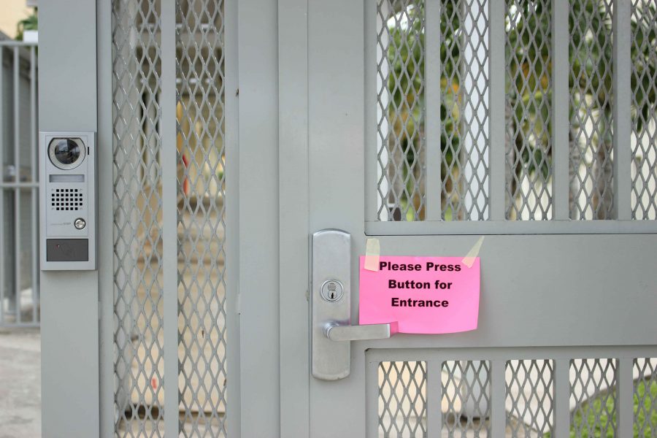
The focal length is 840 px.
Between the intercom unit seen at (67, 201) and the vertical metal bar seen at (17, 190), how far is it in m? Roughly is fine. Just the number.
3.1
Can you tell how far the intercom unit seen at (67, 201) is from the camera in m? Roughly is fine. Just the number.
1.5
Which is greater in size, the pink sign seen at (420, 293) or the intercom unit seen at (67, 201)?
intercom unit
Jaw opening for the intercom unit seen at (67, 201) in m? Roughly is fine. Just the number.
0.1
